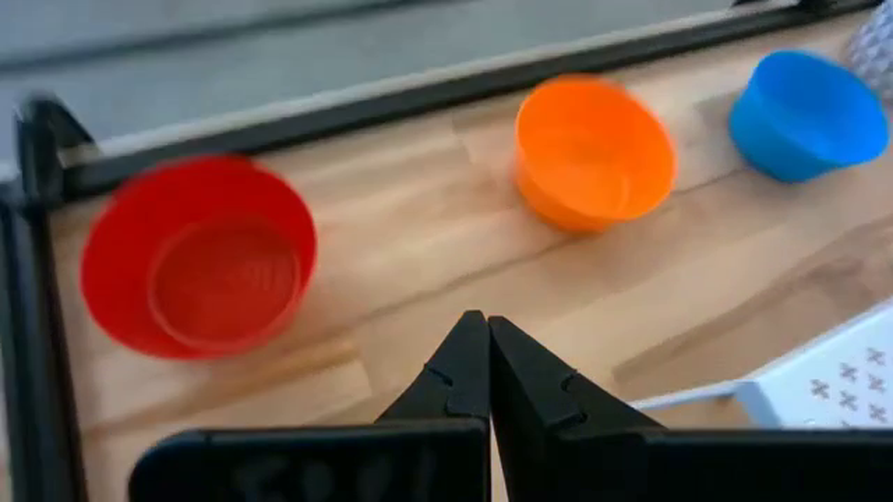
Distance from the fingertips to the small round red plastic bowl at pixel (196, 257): 24 cm.
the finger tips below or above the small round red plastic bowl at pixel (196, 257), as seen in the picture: Below.
